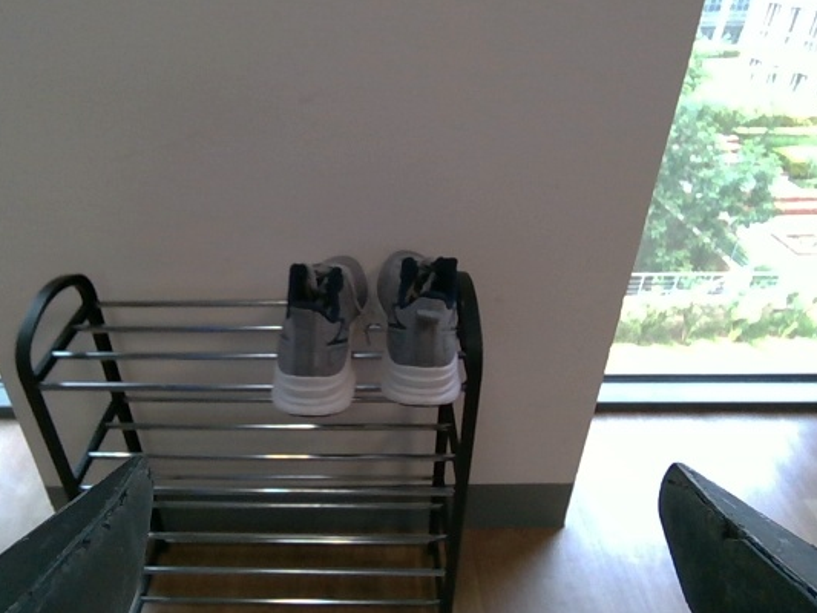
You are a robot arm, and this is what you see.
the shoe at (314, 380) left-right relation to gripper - left
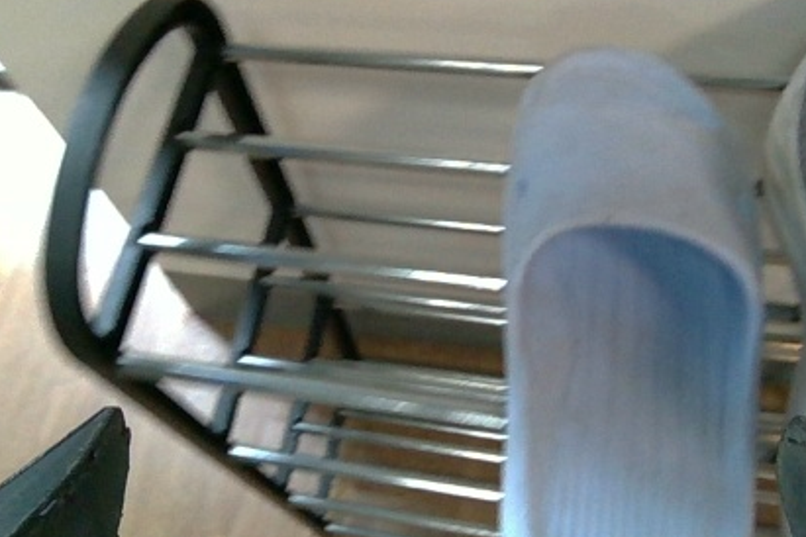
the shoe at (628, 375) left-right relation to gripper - right
